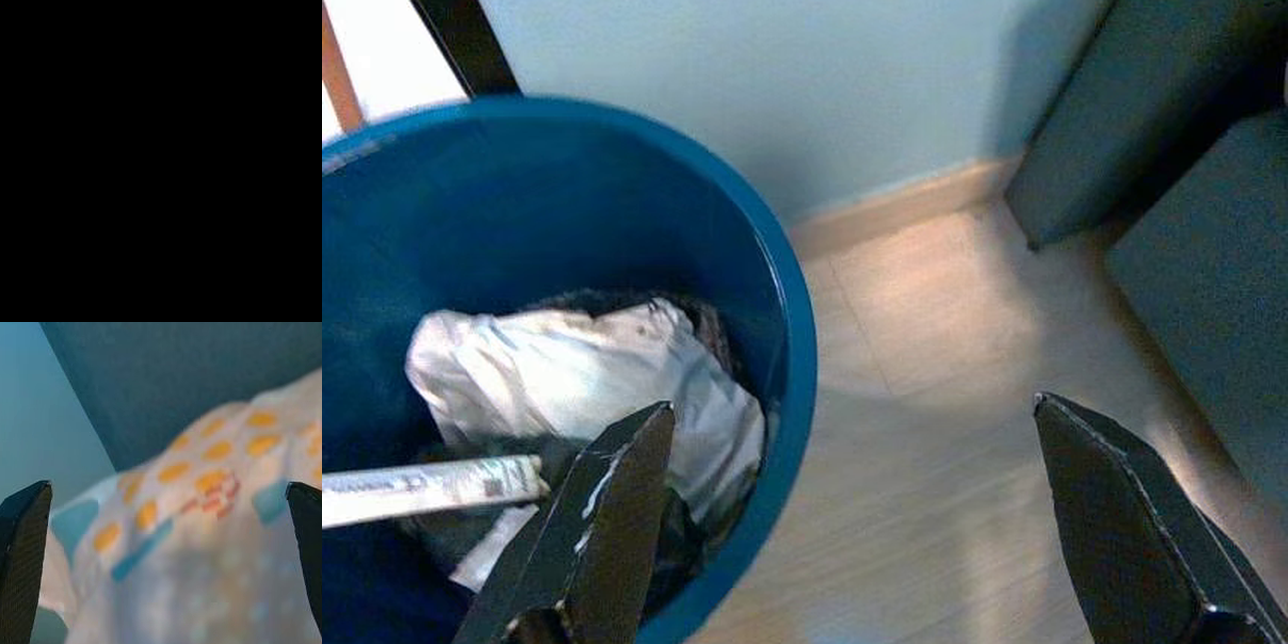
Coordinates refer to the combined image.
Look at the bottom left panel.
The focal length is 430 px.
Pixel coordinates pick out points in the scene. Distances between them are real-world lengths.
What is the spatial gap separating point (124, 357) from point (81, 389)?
0.037m

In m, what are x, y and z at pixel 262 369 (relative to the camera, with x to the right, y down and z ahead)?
(0.075, -0.084, 0.319)

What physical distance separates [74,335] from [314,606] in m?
0.227

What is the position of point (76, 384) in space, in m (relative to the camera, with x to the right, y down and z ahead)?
(-0.058, -0.067, 0.289)

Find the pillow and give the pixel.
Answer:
(271, 620)

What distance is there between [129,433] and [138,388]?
0.118ft

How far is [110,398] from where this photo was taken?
30.0cm

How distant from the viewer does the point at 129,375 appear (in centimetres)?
29.3

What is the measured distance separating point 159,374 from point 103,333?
0.049 meters

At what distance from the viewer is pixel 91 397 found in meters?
0.297

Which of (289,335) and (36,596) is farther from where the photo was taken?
(289,335)

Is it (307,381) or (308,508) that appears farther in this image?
(307,381)

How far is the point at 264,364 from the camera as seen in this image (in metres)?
0.317

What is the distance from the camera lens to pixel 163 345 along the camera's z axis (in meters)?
0.287

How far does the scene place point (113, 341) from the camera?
27.7 cm

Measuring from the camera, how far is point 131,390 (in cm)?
30.0

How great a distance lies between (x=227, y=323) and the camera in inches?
11.45

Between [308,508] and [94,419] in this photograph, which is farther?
[94,419]
